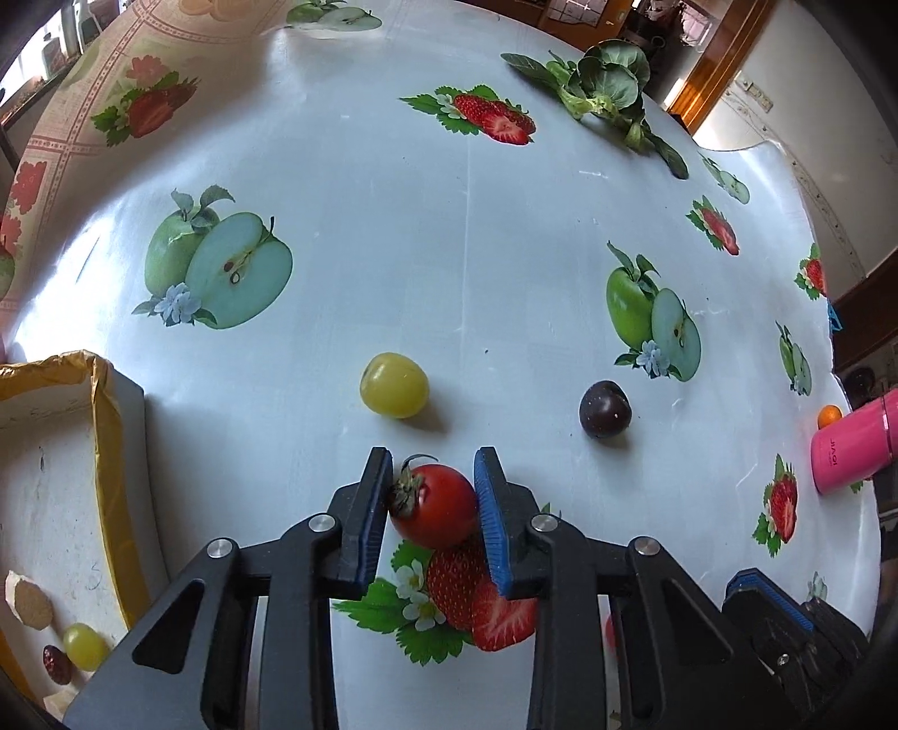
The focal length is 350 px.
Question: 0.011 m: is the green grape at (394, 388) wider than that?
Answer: yes

